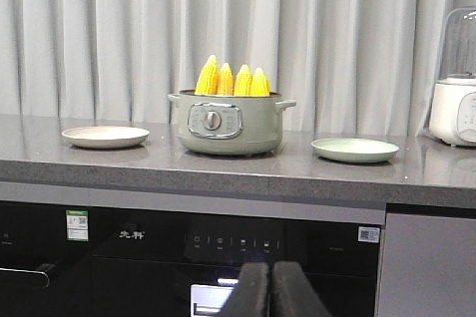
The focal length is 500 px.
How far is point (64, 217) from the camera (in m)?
1.020
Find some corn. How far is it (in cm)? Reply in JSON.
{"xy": [209, 76], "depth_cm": 116.9}
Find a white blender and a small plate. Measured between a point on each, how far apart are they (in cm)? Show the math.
White blender: pixel (475, 102), depth ≈ 127.2 cm
Small plate: pixel (324, 146), depth ≈ 118.2 cm
Gap in the image plane ≈ 40.9 cm
Depth gap = 127.2 - 118.2 = 9.0 cm
Distance = sqrt(gap in the image plane^2 + depth gap^2) = sqrt(40.9^2 + 9.0^2) = 41.9 cm
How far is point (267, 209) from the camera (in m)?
0.967
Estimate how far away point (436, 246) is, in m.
0.945
